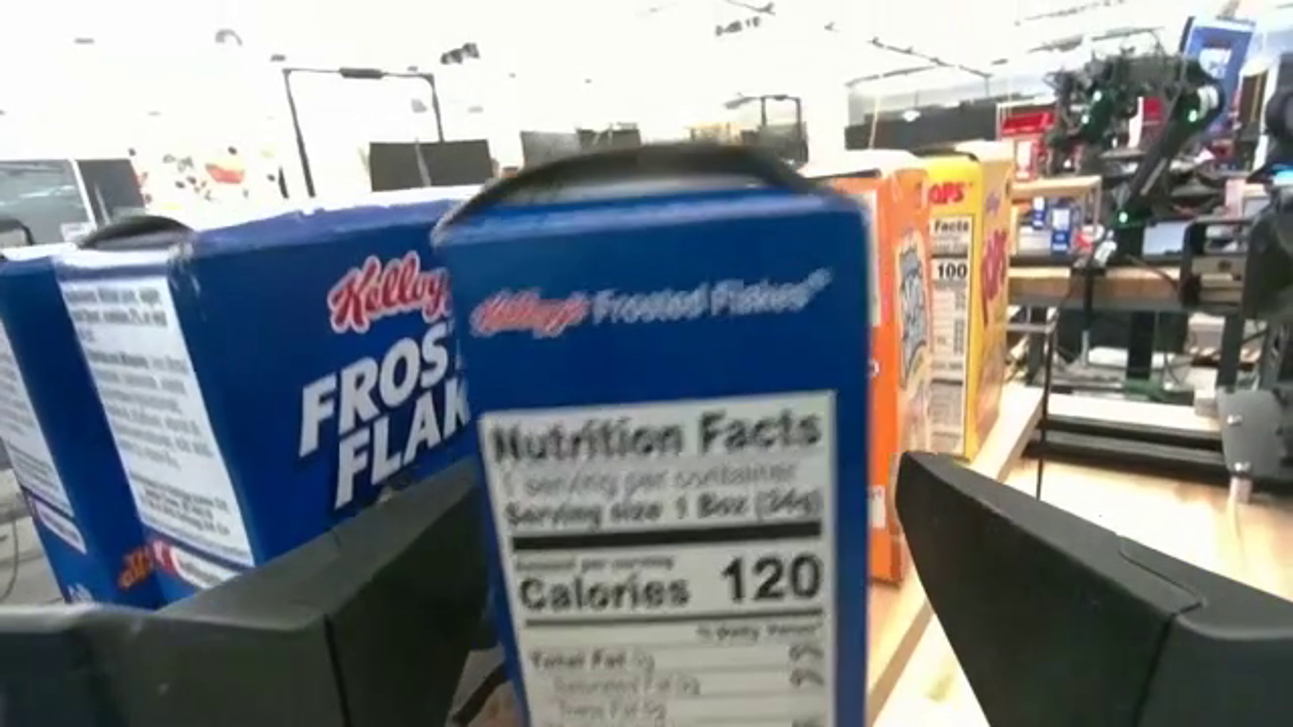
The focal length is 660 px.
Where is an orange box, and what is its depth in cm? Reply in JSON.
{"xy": [885, 178], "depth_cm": 16.7}
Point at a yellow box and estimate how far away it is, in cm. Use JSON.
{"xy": [972, 170], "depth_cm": 24.1}
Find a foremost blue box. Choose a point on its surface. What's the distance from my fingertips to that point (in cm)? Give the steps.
Where the fingertips would meet: pixel (711, 483), depth ~ 11.0 cm
Foremost blue box: pixel (661, 295), depth ~ 5.9 cm
Ahead = object depth - fingertip depth = 5.9 - 11.0 = -5.1 cm
Right of the fingertips ~ -0.9 cm
Down from the fingertips ~ -2.6 cm
Total distance = sqrt(ahead**2 + right**2 + down**2) = sqrt((-5.1)**2 + (-0.9)**2 + (-2.6)**2) = 5.8 cm
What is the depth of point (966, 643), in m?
0.088
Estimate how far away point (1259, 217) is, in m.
0.355
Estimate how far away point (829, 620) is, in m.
0.070
